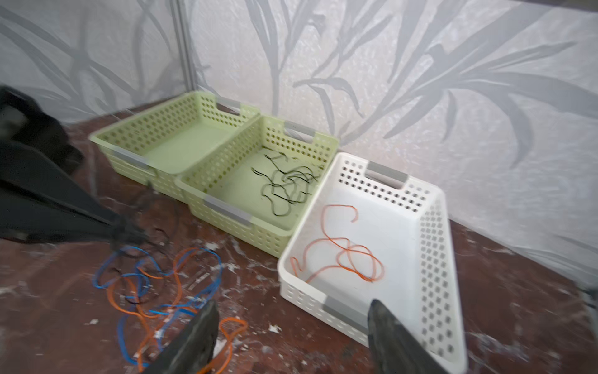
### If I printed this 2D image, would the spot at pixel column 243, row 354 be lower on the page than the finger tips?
yes

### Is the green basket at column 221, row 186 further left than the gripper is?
yes

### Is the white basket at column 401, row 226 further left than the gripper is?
no

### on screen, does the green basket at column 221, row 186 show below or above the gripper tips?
above

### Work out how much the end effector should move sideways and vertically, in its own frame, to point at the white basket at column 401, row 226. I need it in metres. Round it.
right by 0.22, down by 0.17

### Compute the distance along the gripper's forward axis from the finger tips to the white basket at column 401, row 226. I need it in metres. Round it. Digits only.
0.29

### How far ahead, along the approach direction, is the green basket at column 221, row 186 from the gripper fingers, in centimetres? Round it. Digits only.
34

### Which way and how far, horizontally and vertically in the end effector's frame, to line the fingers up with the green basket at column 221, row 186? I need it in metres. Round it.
left by 0.16, down by 0.11

